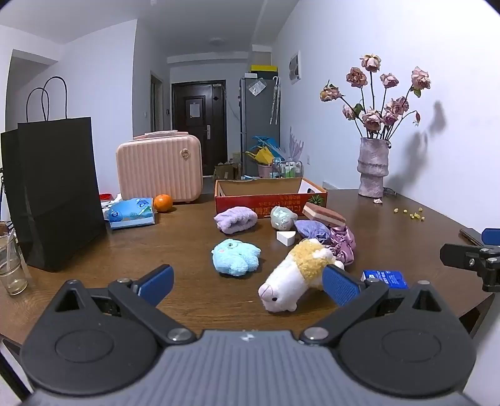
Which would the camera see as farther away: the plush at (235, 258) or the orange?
orange

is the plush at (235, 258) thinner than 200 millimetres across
Yes

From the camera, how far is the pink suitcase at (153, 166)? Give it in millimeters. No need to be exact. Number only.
745

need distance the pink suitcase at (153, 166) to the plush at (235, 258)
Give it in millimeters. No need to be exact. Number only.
510

